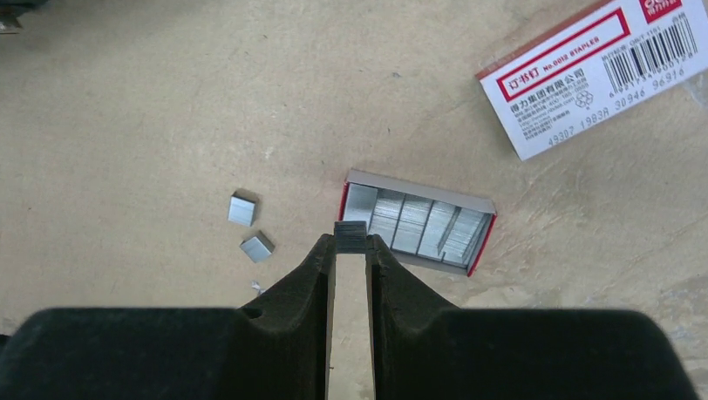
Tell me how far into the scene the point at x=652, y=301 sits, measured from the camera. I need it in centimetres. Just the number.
18.7
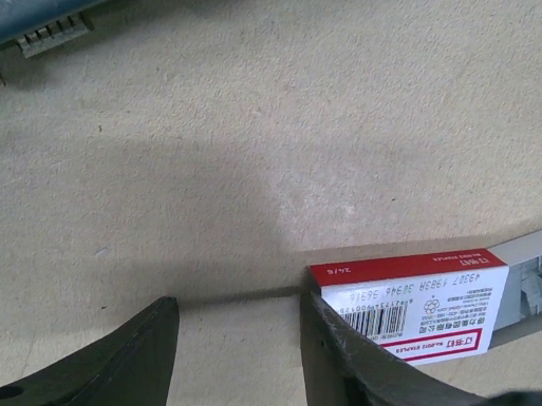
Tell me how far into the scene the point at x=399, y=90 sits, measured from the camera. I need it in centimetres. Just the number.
13.9
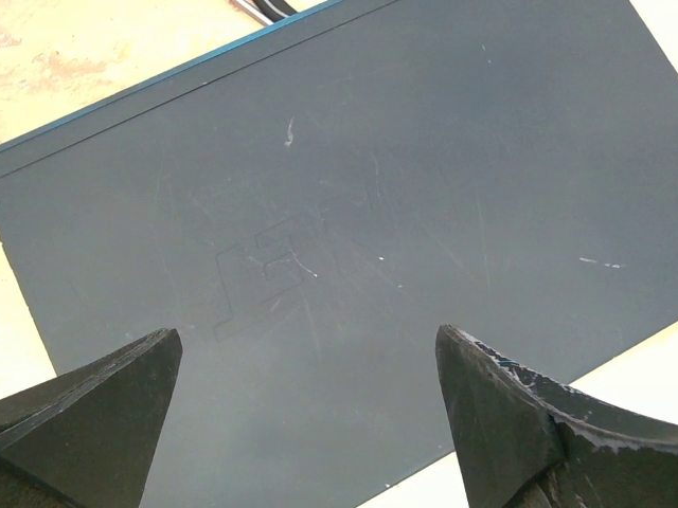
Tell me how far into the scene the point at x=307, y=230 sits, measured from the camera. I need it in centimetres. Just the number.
28.0
